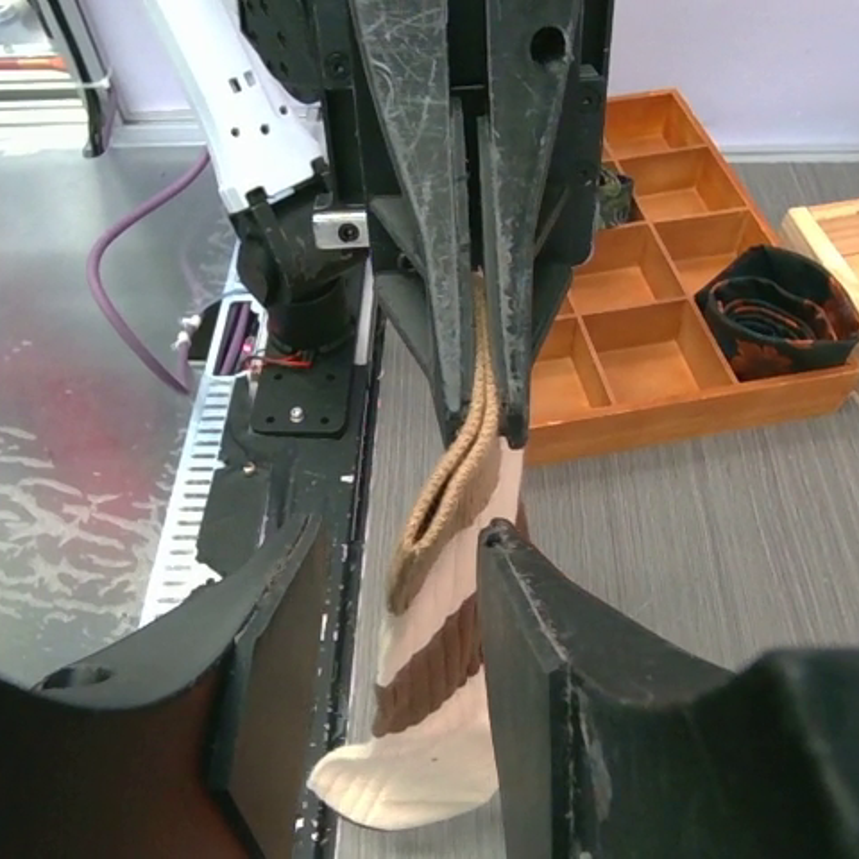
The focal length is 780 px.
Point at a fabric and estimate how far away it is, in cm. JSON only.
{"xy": [775, 305], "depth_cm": 54.7}
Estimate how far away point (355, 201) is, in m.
0.21
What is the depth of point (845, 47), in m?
0.71
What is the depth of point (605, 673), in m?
0.07
